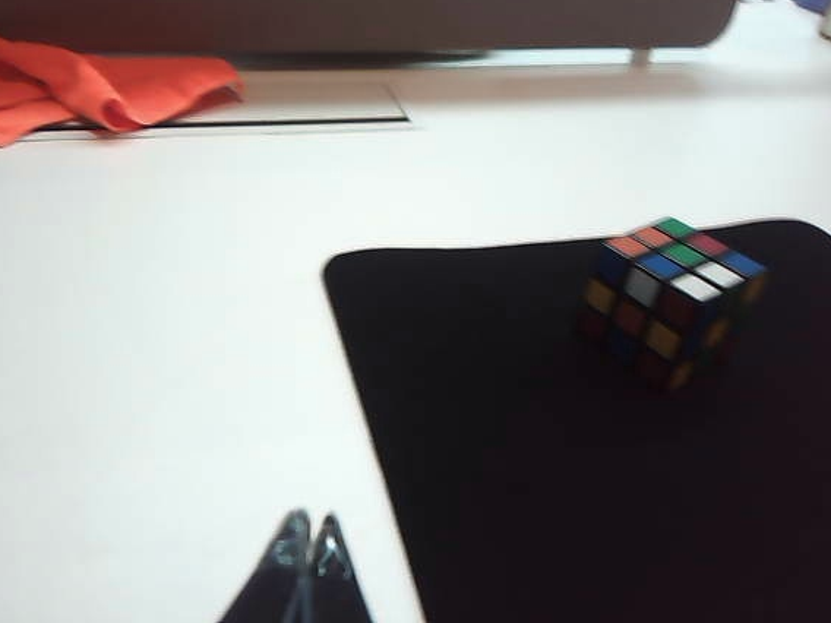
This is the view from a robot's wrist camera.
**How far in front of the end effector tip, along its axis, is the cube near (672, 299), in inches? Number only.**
7.9

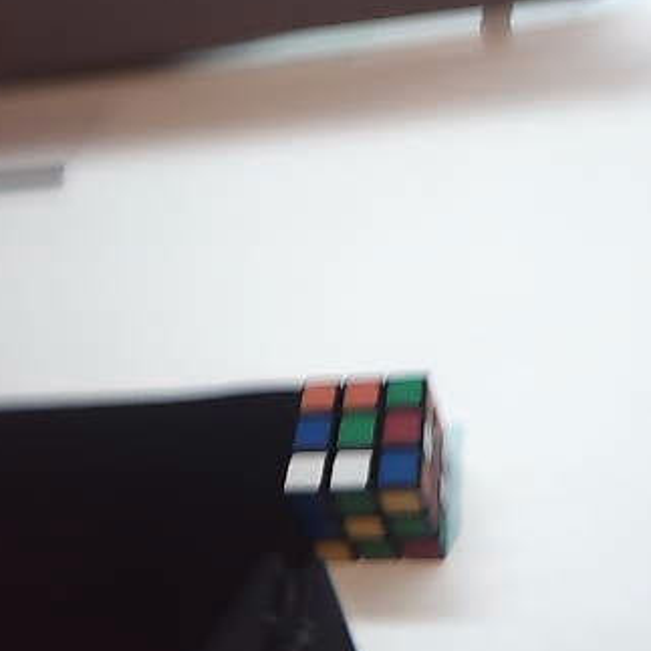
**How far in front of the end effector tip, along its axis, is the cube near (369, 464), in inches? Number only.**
8.0

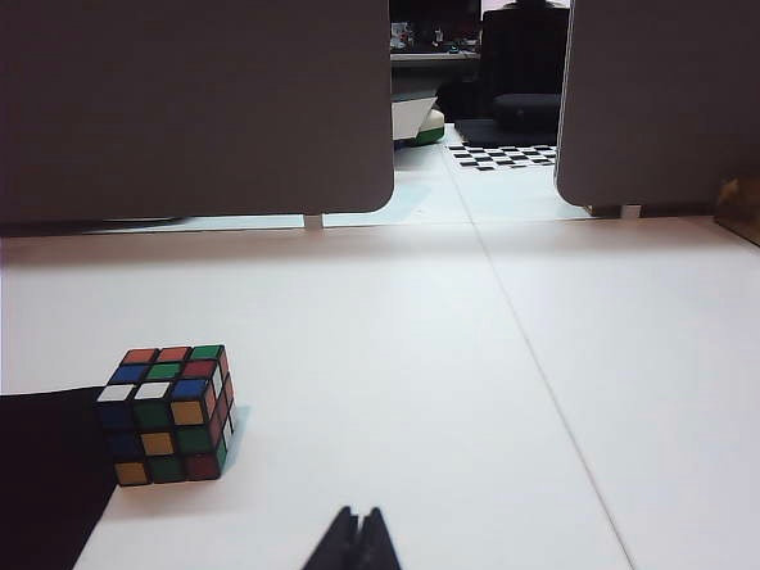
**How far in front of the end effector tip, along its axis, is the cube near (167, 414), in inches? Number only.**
6.8

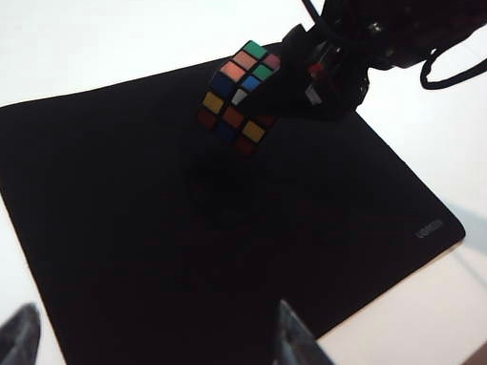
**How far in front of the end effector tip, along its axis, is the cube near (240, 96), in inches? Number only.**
9.8

